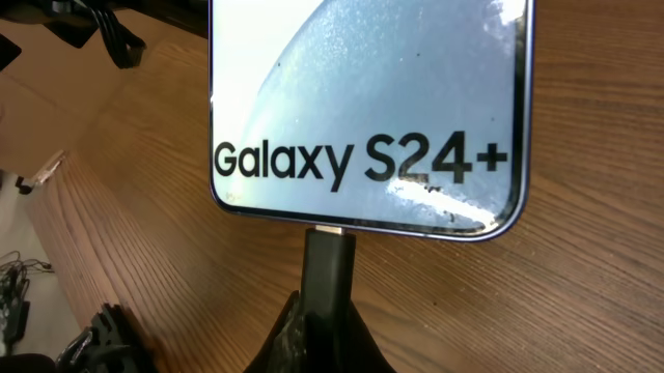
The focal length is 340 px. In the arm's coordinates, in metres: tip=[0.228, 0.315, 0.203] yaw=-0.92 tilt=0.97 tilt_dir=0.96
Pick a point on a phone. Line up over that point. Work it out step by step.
Phone: pixel (371, 92)
Going straight down, the gripper lands at: (434, 340)
Offset right in the image: about 0.028 m, ignoring height (the point only appears left of the landing spot because of the viewpoint)
Offset up in the image: about 0.035 m
Image right, in the arm's axes = (cos(yaw), sin(yaw)) = (cos(-0.92), sin(-0.92)) = (0.606, -0.796)
Image up, in the arm's axes = (-sin(yaw), cos(yaw)) = (0.796, 0.606)
Move = offset right * image right + offset up * image up = 0.028 * (0.606, -0.796) + 0.035 * (0.796, 0.606) = (0.045, -0.001) m
Goal = tip + move = (0.228, 0.315) + (0.045, -0.001) = (0.273, 0.314) m
Distance to move = sqrt(0.045^2 + (-0.001)^2) = 0.045 m
Already lined up (within 0.02 m)? 0.045 >= 0.02, so no
